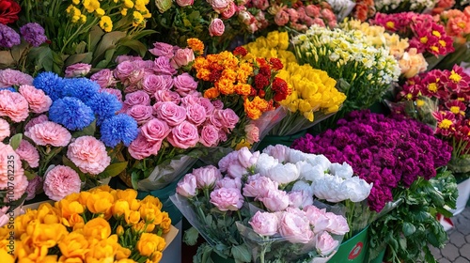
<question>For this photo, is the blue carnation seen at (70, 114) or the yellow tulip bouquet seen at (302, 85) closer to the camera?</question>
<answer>the blue carnation</answer>
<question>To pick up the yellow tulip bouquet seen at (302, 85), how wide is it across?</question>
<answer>0.25 metres</answer>
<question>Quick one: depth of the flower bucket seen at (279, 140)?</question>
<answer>1.81 metres</answer>
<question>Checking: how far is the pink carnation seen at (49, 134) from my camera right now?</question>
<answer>1.29 metres</answer>
